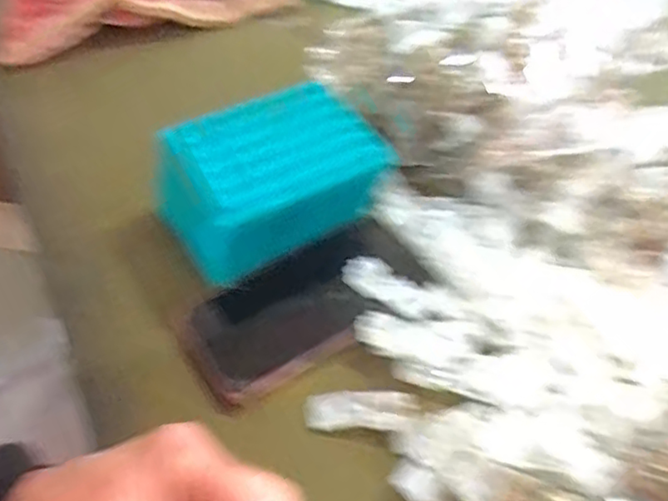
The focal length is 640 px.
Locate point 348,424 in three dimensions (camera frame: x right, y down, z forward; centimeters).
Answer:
(0.9, 10.2, 37.6)

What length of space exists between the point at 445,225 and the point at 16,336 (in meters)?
0.982

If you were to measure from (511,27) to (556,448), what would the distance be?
32.2 centimetres

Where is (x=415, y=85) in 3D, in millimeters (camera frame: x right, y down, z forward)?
(62, -127, 495)

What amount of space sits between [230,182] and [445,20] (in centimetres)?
23.7

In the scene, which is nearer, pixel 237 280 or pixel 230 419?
pixel 230 419

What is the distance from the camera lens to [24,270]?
1133 mm

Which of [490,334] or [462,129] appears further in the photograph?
[462,129]

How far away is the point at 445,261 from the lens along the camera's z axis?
429mm

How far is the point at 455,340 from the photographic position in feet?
1.312

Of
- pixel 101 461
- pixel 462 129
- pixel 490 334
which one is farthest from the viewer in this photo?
pixel 462 129

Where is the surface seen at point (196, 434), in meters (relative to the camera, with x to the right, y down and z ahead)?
(-0.057, 0.076, 0.263)

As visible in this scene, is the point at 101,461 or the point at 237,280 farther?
the point at 237,280

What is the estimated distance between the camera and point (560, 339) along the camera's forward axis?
401 millimetres

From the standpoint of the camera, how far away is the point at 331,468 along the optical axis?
366mm

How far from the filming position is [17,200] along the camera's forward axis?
3.889 feet

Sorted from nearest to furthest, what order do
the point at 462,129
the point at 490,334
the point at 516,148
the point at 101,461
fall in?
1. the point at 101,461
2. the point at 490,334
3. the point at 516,148
4. the point at 462,129

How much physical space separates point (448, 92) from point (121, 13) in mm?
329

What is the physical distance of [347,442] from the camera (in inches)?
14.67

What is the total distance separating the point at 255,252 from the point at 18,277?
893 mm

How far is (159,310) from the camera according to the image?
418mm

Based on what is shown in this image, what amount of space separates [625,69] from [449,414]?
34.7 cm

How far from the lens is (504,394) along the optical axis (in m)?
0.401
